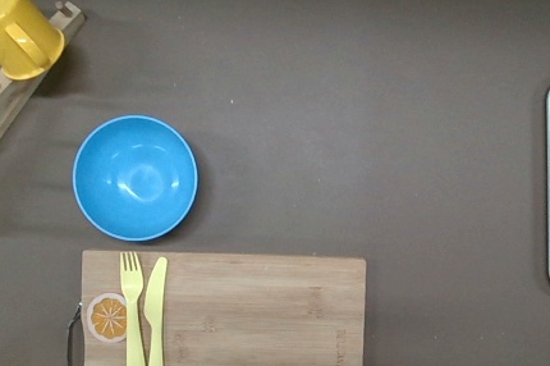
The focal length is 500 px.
the orange at (106, 309) width (real)	46 millimeters
the blue bowl - width	133 millimeters
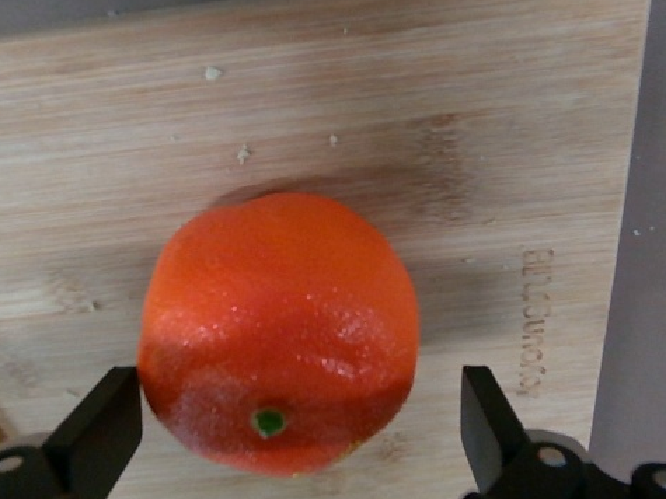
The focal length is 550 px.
the small round bright orange fruit width (real)	68 millimeters
